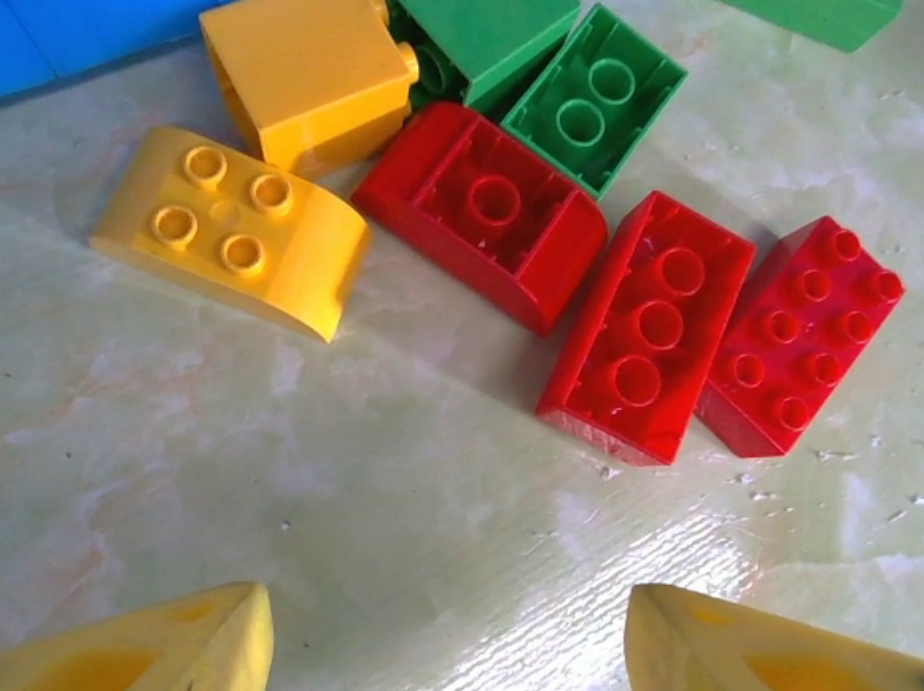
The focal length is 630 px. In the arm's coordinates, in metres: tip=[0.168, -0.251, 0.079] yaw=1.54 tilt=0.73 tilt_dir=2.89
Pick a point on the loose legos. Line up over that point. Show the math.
Loose legos: pixel (648, 326)
Spot straight below the gripper: (399, 548)
Error right in the image ~ 0.059 m
Error up in the image ~ 0.056 m
Image right, in the arm's axes = (cos(yaw), sin(yaw)) = (cos(1.54), sin(1.54)) = (0.031, 1.000)
Image up, in the arm's axes = (-sin(yaw), cos(yaw)) = (-1.000, 0.031)
Move = error right * image right + error up * image up = 0.059 * (0.031, 1.000) + 0.056 * (-1.000, 0.031) = (-0.054, 0.061) m
Goal = tip + move = (0.168, -0.251) + (-0.054, 0.061) = (0.114, -0.190) m
Distance to move = sqrt((-0.054)**2 + 0.061**2) = 0.081 m
Lined up already (within 0.02 m)? 0.081 >= 0.02, so no
